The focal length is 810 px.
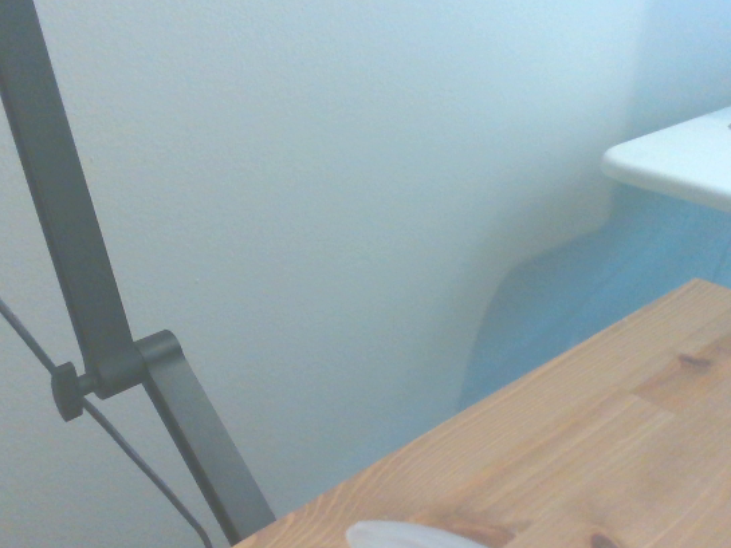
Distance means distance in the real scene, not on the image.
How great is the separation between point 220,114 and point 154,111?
2.39 inches

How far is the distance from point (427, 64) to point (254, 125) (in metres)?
0.205

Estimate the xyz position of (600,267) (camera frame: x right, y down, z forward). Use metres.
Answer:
(0.341, -0.010, 1.195)

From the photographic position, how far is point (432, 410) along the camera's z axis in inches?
42.78

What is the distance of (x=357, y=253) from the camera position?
2.886 ft

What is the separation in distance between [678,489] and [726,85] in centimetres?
89.8

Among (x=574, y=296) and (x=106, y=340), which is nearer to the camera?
(x=106, y=340)

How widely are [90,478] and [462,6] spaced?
590 millimetres

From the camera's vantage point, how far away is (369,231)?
87.7cm

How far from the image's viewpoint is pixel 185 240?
29.07 inches

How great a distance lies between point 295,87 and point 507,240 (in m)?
0.400

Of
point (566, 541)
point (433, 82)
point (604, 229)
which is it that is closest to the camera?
point (566, 541)

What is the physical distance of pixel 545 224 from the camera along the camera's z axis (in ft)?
3.515

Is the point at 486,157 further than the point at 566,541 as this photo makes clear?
Yes

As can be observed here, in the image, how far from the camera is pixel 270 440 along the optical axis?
0.916m

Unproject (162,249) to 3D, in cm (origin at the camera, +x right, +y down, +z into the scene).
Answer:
(-18.2, -2.2, 72.7)

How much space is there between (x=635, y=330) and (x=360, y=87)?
0.345 meters

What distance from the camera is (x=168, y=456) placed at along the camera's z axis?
817 millimetres

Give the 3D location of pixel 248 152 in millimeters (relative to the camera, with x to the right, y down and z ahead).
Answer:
(-107, -112, 742)

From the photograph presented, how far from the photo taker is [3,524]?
0.731m

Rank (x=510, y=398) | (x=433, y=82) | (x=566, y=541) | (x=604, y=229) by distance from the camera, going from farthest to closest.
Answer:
(x=604, y=229) > (x=433, y=82) > (x=510, y=398) > (x=566, y=541)

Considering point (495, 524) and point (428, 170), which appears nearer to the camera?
point (495, 524)

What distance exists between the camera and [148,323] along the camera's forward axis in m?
0.749
